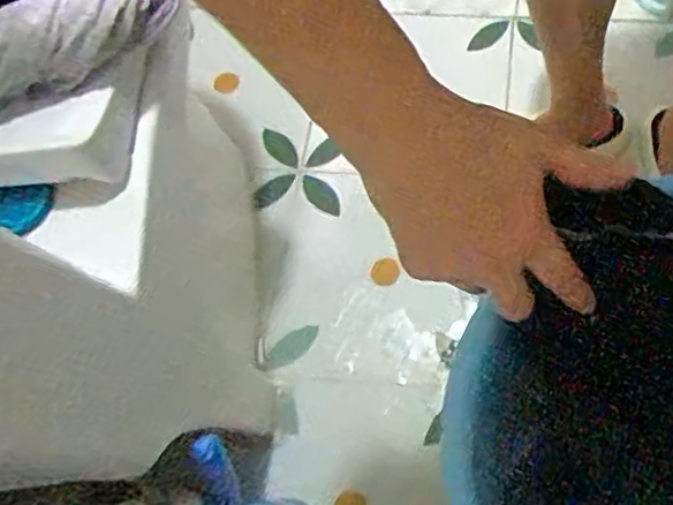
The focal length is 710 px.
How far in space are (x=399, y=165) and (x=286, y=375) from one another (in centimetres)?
62.7

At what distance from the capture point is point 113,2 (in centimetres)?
61.3

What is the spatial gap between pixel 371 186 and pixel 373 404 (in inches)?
23.83

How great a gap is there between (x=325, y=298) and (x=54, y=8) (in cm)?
51.2

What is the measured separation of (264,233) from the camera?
1045 millimetres

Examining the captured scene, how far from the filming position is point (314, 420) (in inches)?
37.01

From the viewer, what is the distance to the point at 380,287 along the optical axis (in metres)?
0.990

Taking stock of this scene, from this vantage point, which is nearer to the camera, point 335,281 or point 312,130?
point 335,281

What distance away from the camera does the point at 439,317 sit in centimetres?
94.9

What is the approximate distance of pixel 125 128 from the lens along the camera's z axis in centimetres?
65.6

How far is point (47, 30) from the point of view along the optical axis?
0.600 meters

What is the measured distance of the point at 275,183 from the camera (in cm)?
107.9

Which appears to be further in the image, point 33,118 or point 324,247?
point 324,247

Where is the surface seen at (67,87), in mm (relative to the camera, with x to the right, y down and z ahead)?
(-210, -138, 632)

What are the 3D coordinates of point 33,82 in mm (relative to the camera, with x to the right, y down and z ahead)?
(-229, -138, 620)

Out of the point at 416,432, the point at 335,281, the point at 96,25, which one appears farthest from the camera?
the point at 335,281

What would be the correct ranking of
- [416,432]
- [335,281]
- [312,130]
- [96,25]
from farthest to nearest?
[312,130] → [335,281] → [416,432] → [96,25]

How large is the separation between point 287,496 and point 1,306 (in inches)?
14.80

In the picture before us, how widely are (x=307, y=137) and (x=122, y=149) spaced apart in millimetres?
474

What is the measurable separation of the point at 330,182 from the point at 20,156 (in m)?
0.492

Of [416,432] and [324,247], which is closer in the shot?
[416,432]

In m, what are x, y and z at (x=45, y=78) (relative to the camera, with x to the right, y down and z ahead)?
(-0.221, -0.141, 0.619)

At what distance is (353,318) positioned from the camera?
98.2 centimetres
